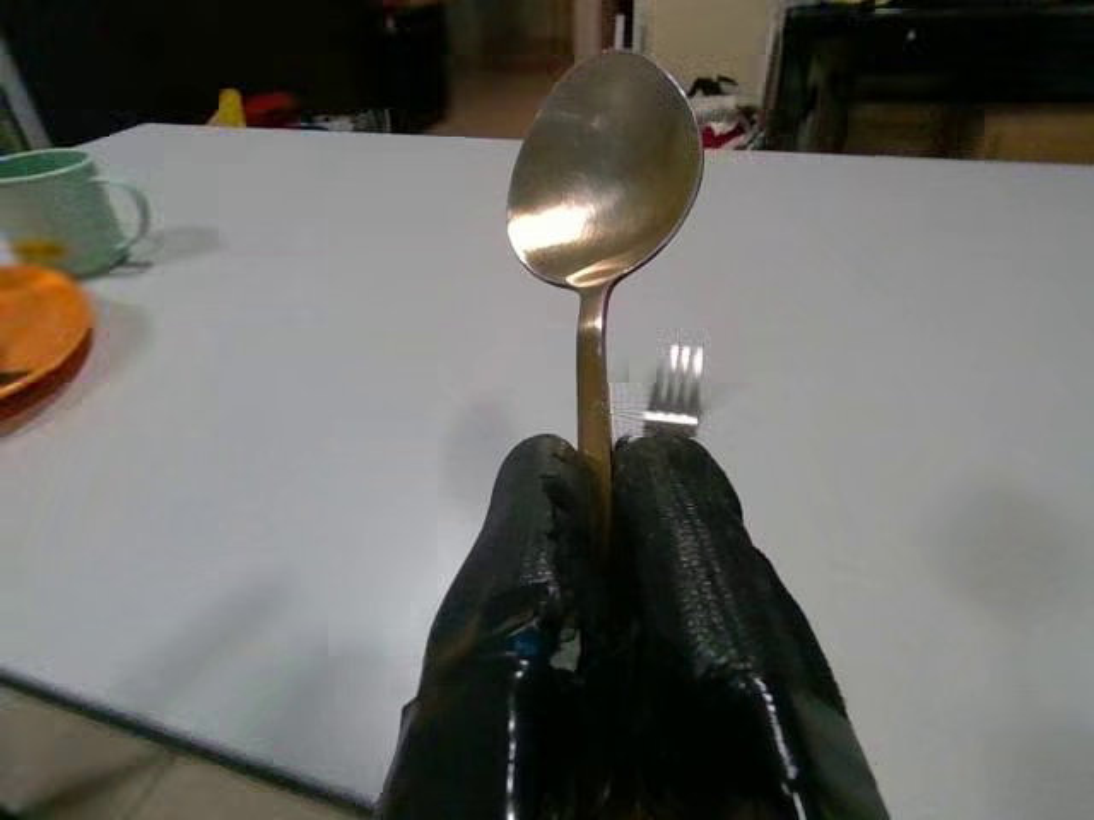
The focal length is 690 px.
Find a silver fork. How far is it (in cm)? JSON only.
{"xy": [674, 409], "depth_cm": 31.9}
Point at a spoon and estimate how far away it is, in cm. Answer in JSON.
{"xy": [609, 161], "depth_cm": 13.1}
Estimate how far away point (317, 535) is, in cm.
26.9
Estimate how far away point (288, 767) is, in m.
0.198
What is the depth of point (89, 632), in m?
0.239
